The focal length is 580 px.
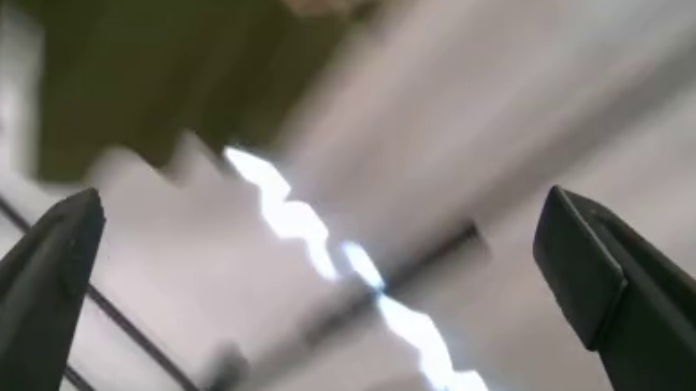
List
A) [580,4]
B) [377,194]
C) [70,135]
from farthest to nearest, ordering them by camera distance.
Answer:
[377,194]
[580,4]
[70,135]

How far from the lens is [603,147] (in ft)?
3.619

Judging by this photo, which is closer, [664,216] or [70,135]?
[70,135]

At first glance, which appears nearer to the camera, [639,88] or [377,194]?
[639,88]

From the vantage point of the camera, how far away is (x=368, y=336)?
4.674ft

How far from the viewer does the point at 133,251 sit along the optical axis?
1.155 meters

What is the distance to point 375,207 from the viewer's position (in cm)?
134.5

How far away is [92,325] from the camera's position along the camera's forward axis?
1026 millimetres

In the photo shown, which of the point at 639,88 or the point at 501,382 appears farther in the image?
the point at 501,382

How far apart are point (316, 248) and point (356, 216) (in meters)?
0.143

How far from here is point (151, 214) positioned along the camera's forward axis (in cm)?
123.2

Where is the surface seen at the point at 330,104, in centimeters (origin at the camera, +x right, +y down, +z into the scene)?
(-4.1, -19.7, 128.3)

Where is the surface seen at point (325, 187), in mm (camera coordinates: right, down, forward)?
(-57, -19, 1372)

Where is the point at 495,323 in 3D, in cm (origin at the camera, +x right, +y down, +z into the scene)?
(33.8, 29.9, 139.3)

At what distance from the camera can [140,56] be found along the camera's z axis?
59.1 cm

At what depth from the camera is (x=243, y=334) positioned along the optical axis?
120.9cm

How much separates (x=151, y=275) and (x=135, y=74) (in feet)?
2.111

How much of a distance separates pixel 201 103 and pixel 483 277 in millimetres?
866

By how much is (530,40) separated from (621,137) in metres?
0.235

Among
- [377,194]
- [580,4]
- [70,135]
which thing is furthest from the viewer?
[377,194]

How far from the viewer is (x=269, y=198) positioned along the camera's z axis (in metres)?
1.434

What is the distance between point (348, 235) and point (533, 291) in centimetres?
42.9

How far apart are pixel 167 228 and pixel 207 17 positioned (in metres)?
0.742
